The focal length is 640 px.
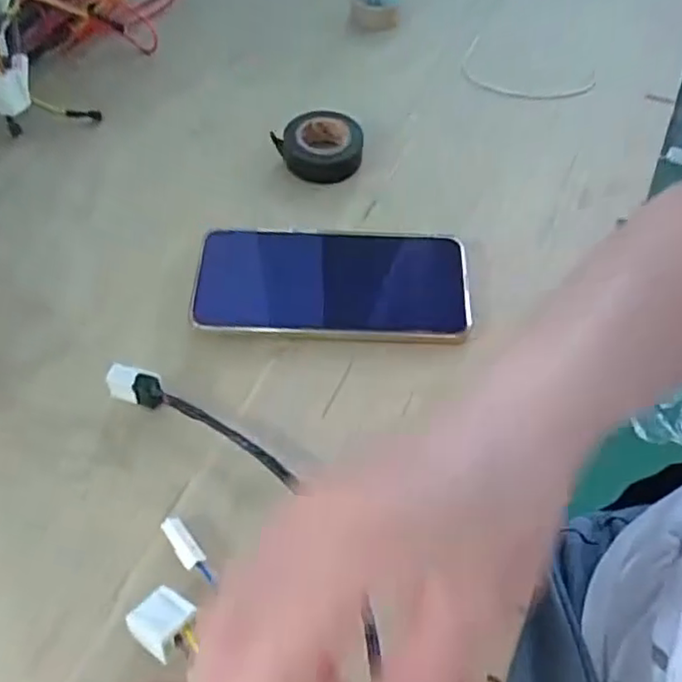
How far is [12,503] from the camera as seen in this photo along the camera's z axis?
32.0 cm

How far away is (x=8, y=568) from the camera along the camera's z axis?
305 mm

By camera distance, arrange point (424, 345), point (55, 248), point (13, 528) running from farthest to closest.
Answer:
point (55, 248)
point (424, 345)
point (13, 528)

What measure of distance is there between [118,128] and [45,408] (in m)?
0.237

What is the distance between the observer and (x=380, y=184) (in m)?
0.448

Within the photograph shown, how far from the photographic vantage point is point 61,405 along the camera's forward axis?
13.79 inches

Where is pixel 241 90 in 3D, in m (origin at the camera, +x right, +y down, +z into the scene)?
(-0.078, -0.197, 0.502)

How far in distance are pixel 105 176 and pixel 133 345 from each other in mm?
149

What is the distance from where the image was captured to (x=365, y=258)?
0.402 metres

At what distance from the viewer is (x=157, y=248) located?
41.8cm

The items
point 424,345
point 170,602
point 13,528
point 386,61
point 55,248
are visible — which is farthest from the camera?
point 386,61

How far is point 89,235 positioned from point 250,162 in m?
0.126

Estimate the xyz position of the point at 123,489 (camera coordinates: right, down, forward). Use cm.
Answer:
(-11.2, 7.6, 32.7)

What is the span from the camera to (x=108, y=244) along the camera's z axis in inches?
16.46

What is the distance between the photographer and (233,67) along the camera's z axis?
504 millimetres

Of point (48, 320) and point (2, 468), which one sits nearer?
point (2, 468)

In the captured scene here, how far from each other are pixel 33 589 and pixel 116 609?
41 mm

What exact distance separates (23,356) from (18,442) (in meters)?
0.056

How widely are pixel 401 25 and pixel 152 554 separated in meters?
0.457

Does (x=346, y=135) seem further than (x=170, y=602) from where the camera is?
Yes

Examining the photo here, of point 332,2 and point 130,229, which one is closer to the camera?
point 130,229

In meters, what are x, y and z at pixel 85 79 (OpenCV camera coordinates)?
(-0.204, -0.209, 0.510)

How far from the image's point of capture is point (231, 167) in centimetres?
47.0
